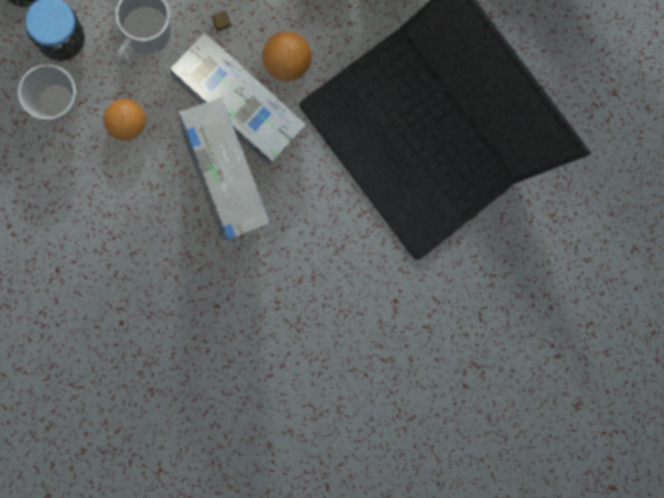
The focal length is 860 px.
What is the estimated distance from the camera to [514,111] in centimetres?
123.7

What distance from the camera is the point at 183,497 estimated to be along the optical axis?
4.223ft

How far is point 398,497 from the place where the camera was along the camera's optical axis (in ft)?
4.390

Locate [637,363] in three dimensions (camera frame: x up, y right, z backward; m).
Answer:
(-0.176, 0.477, -1.397)

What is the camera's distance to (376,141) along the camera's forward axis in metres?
1.316

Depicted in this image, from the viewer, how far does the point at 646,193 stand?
1.399 meters

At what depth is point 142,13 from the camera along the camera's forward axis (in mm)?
1265

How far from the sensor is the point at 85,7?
1255mm

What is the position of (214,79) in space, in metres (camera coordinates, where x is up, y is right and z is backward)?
(0.244, -0.169, -1.218)

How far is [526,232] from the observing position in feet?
4.486

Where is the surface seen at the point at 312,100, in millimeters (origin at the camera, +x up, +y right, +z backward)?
(227, -30, -1300)

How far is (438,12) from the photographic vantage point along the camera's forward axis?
48.08 inches
